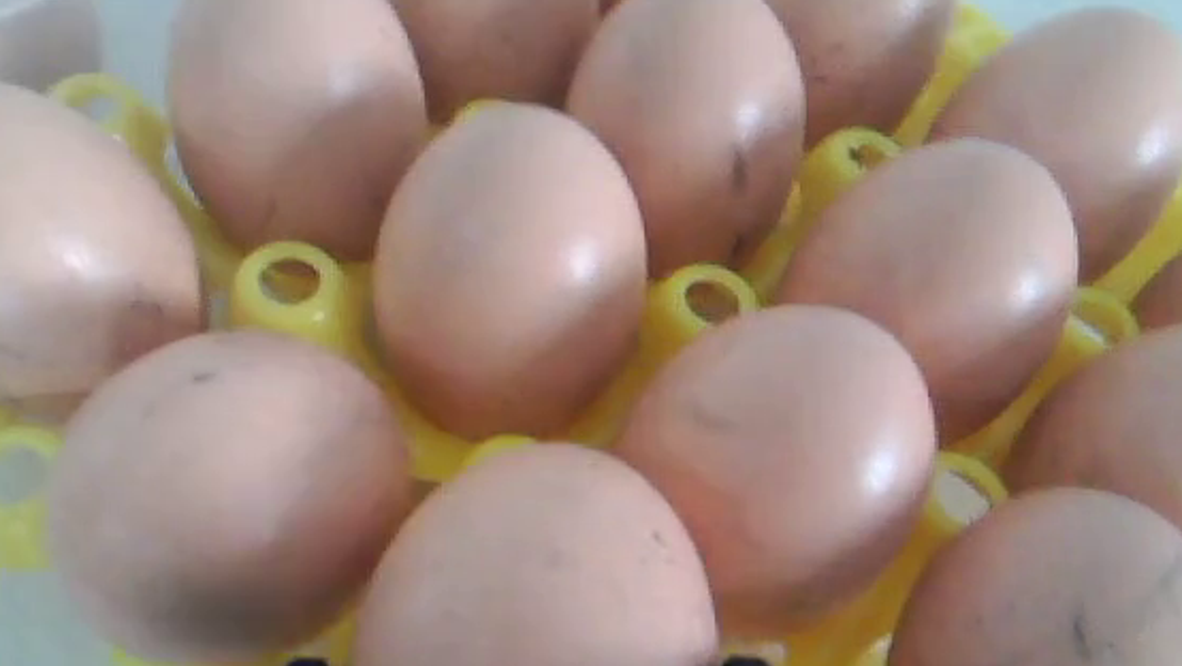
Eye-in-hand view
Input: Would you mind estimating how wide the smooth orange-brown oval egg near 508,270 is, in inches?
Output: 1.6 inches.
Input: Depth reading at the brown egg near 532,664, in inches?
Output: 3.9 inches.
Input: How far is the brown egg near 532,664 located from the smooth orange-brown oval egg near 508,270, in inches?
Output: 2.6 inches.
